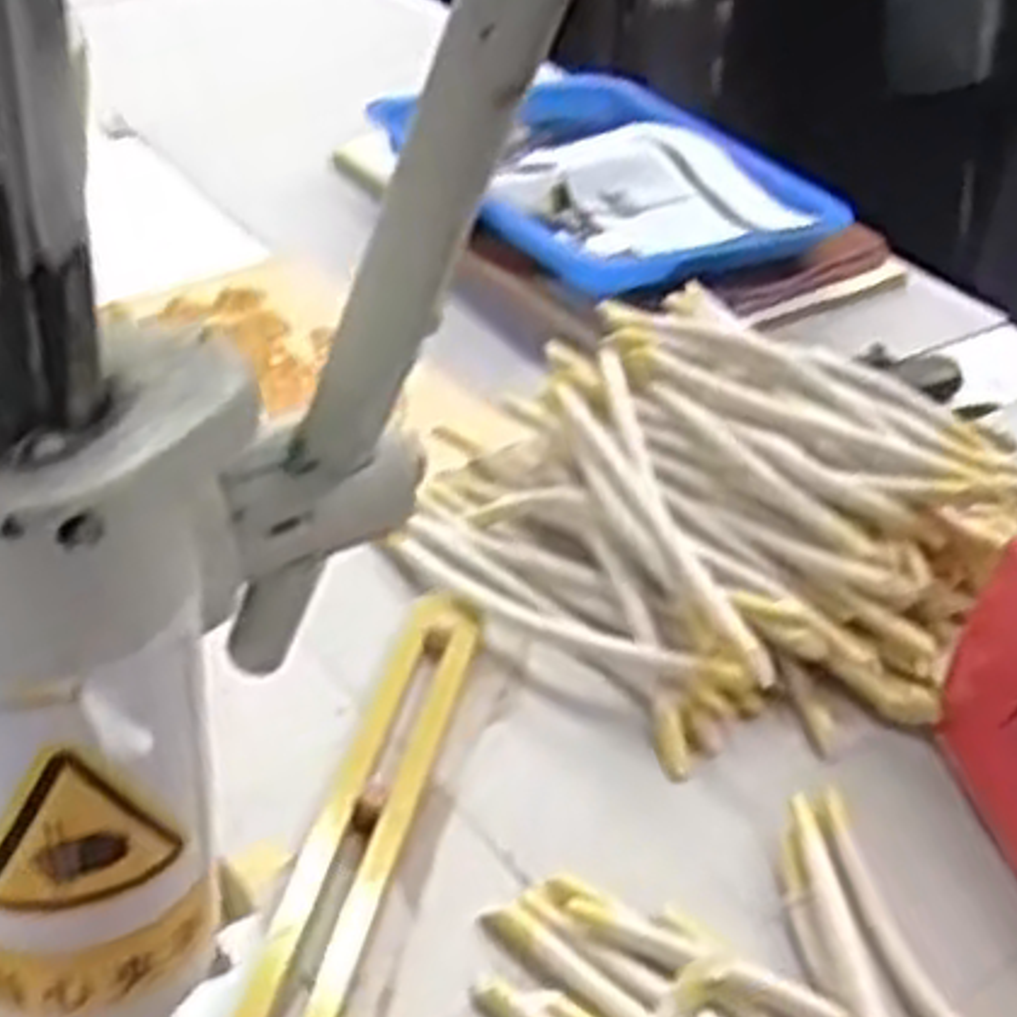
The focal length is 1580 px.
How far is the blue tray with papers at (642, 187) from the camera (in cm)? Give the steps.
Endpoints: (536, 78), (823, 241)
Physical size ≈ 22.0 cm
Apparent size = √((823 - 536)² + (241 - 78)²) = 330 px
Distance = focal length · physical size / apparent size = 1580 · 22.0 / 330 = 105.3 cm
